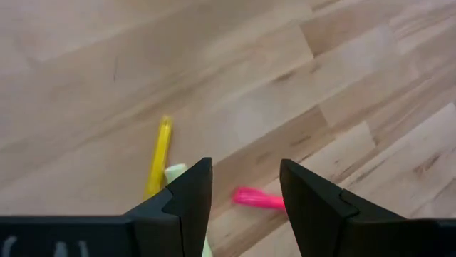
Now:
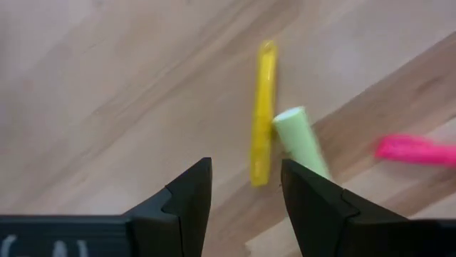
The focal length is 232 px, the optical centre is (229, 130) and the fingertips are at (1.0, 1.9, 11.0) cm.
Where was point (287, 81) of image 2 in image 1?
[178, 144]
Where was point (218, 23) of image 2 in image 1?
[134, 97]
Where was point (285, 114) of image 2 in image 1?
[174, 167]
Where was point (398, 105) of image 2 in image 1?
[248, 167]
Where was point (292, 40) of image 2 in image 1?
[184, 118]
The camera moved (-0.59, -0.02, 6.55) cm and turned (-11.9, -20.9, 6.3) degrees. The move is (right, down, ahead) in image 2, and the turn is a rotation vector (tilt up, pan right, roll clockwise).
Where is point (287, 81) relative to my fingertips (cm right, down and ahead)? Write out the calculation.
In image 1: (178, 144)
Lens distortion: small
Without the rotation = (178, 144) rotated by (11.9, 20.9, -6.3) degrees = (263, 96)
Parallax in x = 263 - 287 = -24 px
Pixels from centre = 263 - 229 = 34 px
Depth = (focal length * move right - pixels from centre * move ahead) / parallax = (232 * (-0.59) - 34 * 6.55) / (-24) = (-136.88 - 222.7) / (-24) = -359.58 / (-24) = 15.0 cm
Right of the camera = (x - centre x) * depth / focal length = (287 - 229) * 15.0 / 232 = 3.8 cm
Down from the camera = (y - centre y) * depth / focal length = (81 - 130) * 15.0 / 232 = -3.2 cm
From the fingertips = (right, down, depth) - fingertips = (3.8, -3.2, 15.0) - (1.0, 1.9, 11.0) = (2.8, -5.1, 4.0) cm
If I closed now, would that point be between the fingertips? no
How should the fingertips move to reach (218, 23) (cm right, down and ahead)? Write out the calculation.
In image 1: (134, 97)
Lens distortion: small
Without the rotation = (134, 97) rotated by (11.9, 20.9, -6.3) degrees = (216, 56)
Parallax in y = 56 - 23 = 33 px
Pixels from centre = 56 - 130 = -74 px
Depth = (focal length * move down - pixels from centre * move ahead) / parallax = (232 * (-0.02) - (-74) * 6.55) / 33 = (-4.64 - (-484.7)) / 33 = 480.06 / 33 = 14.5 cm
Right of the camera = (x - centre x) * depth / focal length = (218 - 229) * 14.5 / 232 = -0.7 cm
Down from the camera = (y - centre y) * depth / focal length = (23 - 130) * 14.5 / 232 = -6.7 cm
From the fingertips = (right, down, depth) - fingertips = (-0.7, -6.7, 14.5) - (1.0, 1.9, 11.0) = (-1.7, -8.6, 3.5) cm
If I closed now, would that point be between the fingertips? no
